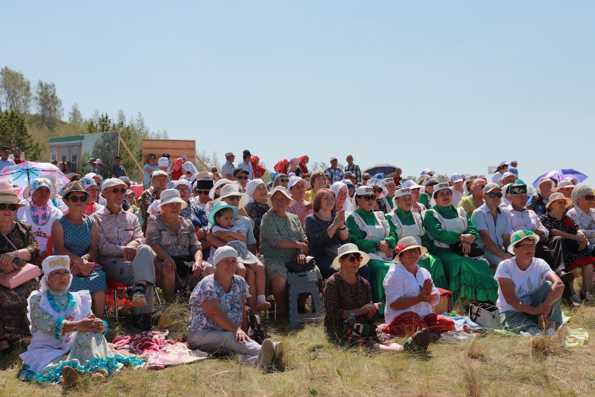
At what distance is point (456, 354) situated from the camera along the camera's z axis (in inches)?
179

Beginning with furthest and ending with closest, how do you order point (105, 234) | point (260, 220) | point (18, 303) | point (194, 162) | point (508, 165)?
point (194, 162)
point (508, 165)
point (260, 220)
point (105, 234)
point (18, 303)

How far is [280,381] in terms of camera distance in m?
4.03

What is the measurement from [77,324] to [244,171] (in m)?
5.10

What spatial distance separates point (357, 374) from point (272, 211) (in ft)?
8.91

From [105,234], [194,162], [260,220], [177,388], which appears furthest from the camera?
[194,162]

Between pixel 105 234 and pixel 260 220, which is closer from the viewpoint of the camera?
pixel 105 234

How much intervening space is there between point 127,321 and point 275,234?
196 centimetres

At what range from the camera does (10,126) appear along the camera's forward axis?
27828 mm

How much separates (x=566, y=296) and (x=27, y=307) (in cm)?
631

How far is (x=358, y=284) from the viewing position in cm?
511

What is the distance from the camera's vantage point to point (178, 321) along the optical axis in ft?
17.6

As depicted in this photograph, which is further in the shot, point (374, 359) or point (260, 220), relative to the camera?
point (260, 220)

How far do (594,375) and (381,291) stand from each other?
248 centimetres

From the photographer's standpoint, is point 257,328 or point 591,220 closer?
point 257,328

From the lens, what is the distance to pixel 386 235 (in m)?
6.54

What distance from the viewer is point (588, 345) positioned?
4.88 metres

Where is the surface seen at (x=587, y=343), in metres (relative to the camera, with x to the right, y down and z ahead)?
(2.89, 1.44, 4.98)

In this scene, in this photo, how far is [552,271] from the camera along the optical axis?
5.32m

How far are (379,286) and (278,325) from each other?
4.33ft

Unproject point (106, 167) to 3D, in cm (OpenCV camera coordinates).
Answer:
(-704, -112, 1841)

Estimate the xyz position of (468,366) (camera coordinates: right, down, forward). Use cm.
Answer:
(134, 131, 392)

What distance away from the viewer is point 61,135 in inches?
1656
